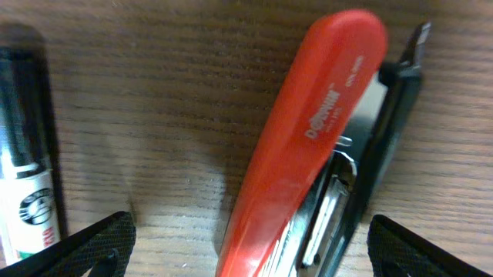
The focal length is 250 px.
**Question:** to point at the black-and-white marker pen located at x=28, y=219 how must the gripper move in left right and up down
**Answer:** Left 2.8 in and up 0.5 in

**Question:** From the wrist camera, does the box cutter located at x=306, y=189 show up left or right of the gripper?
**Answer:** Right

**Question:** Is the box cutter located at x=306, y=189 higher or lower than the gripper's aim point in the wrist camera, and by what distance?
**Answer:** Up 1.0 in

